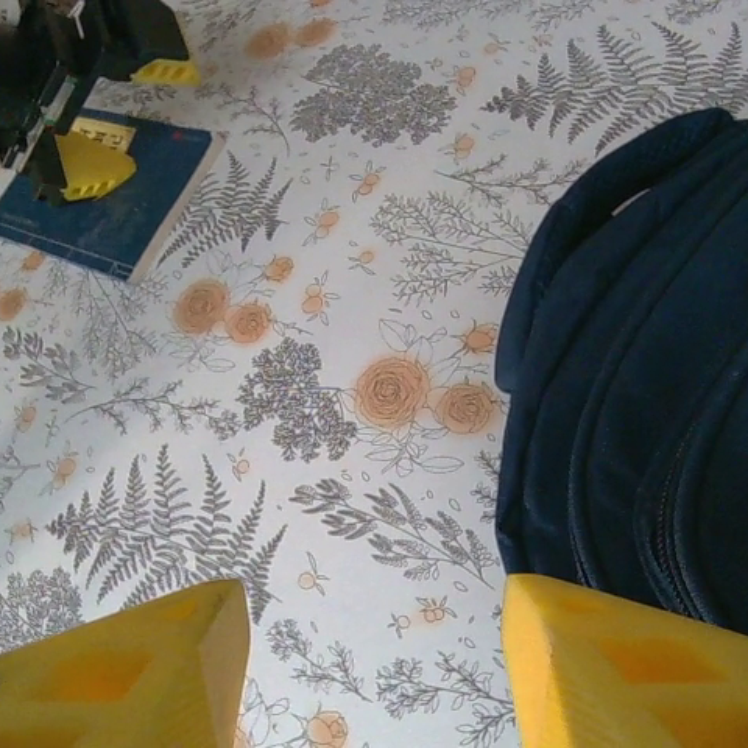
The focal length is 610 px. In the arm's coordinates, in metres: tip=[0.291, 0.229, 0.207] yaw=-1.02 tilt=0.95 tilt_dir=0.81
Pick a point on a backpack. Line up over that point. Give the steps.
Backpack: pixel (706, 359)
Where the gripper would land: (523, 650)
Gap right in the picture ≈ 0.073 m
Gap up in the picture ≈ 0.070 m
Picture right, in the arm's axes = (cos(yaw), sin(yaw)) = (cos(-1.02), sin(-1.02)) = (0.523, -0.852)
Picture up, in the arm's axes = (-sin(yaw), cos(yaw)) = (0.852, 0.523)
Move = gap right × picture right + gap up × picture up = 0.073 × (0.523, -0.852) + 0.070 × (0.852, 0.523) = (0.098, -0.026) m
New position = tip + move = (0.291, 0.229) + (0.098, -0.026) = (0.389, 0.203) m
Length of the move = √(0.098² + (-0.026)²) = 0.101 m
Lined up before moving (within 0.02 m)? 0.101 ≥ 0.02, so no
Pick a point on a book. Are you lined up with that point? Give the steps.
Book: pixel (98, 203)
Where the gripper would land: (523, 650)
Gap right in the picture ≈ -0.272 m
Gap up in the picture ≈ 0.312 m
Picture right, in the arm's axes = (cos(yaw), sin(yaw)) = (cos(-1.02), sin(-1.02)) = (0.523, -0.852)
Picture up, in the arm's axes = (-sin(yaw), cos(yaw)) = (0.852, 0.523)
Move = gap right × picture right + gap up × picture up = -0.272 × (0.523, -0.852) + 0.312 × (0.852, 0.523) = (0.124, 0.395) m
New position = tip + move = (0.291, 0.229) + (0.124, 0.395) = (0.415, 0.624) m
Length of the move = √(0.124² + 0.395²) = 0.414 m
Lined up (within 0.02 m)? 0.414 ≥ 0.02, so no
